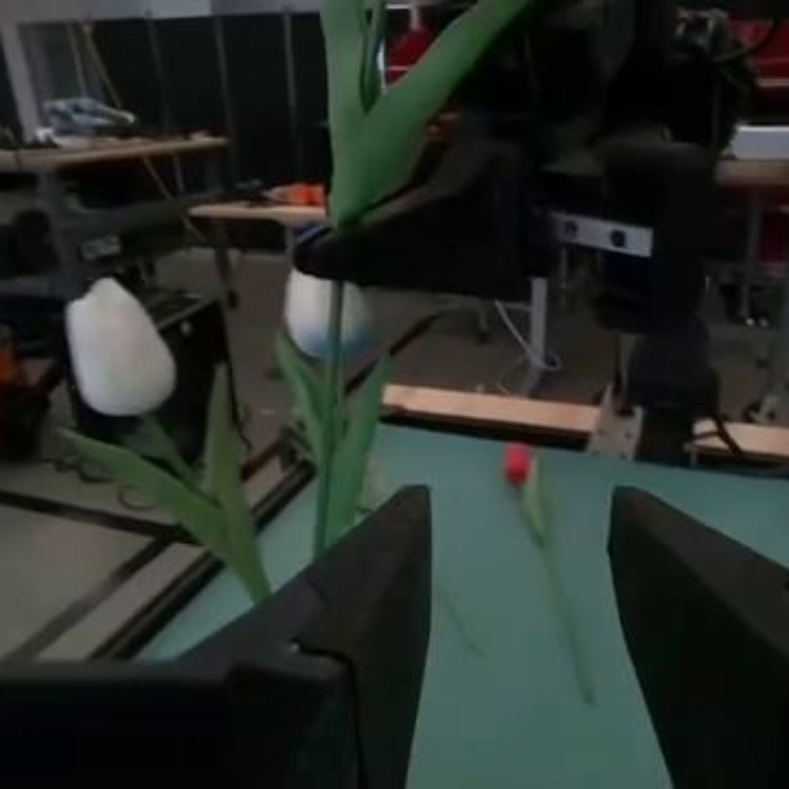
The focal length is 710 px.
How far ahead of the fingertips is the white tulip near (121, 358), measured along the gripper's pointing direction? Answer in a sentence.

I'd say 5.8 inches.

how far sideways is the white tulip near (121, 358) from the tool tip
Tell me briefly.

Should be 5.3 inches to the left.

